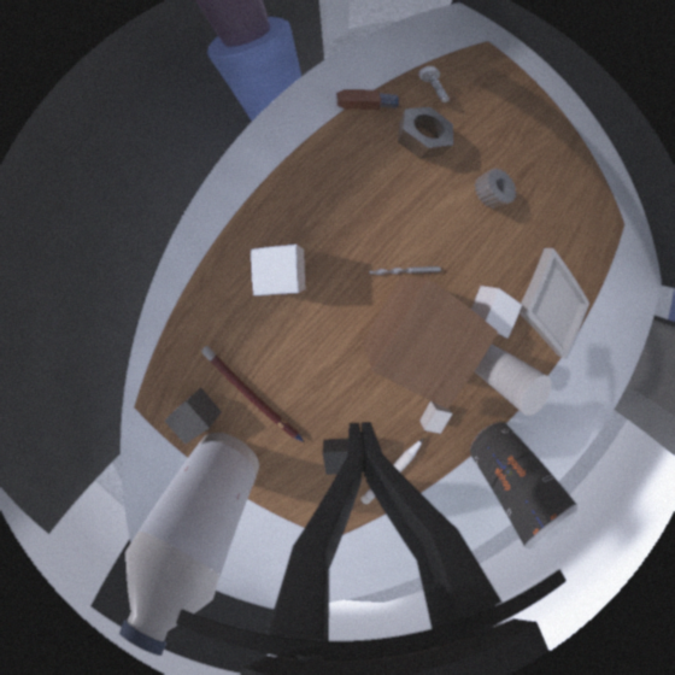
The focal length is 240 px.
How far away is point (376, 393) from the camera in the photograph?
0.190 metres

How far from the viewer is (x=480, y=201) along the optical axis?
0.478 ft

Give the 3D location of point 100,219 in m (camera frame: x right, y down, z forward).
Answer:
(-0.437, -0.217, 0.235)

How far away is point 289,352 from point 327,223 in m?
0.101

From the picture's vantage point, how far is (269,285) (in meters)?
0.139

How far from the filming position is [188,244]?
0.519 feet

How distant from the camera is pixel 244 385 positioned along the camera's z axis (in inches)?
7.24

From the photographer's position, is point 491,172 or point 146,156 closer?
point 491,172

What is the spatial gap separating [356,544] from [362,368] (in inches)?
12.09

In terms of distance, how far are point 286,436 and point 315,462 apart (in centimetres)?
4.1

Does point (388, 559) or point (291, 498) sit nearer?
point (291, 498)

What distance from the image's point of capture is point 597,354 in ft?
0.592

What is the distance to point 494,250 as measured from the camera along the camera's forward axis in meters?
0.156

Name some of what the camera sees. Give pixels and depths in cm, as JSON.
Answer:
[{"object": "cylinder", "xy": [515, 380], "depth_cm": 11.4}, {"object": "block", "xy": [435, 417], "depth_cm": 17.9}, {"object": "pen", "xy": [250, 394], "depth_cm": 18.4}]

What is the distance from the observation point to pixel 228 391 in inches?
7.55

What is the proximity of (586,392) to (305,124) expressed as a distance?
0.462 metres

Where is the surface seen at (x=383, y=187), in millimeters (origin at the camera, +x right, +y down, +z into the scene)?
(34, -110, 147)

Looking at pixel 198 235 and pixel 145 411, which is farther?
pixel 145 411
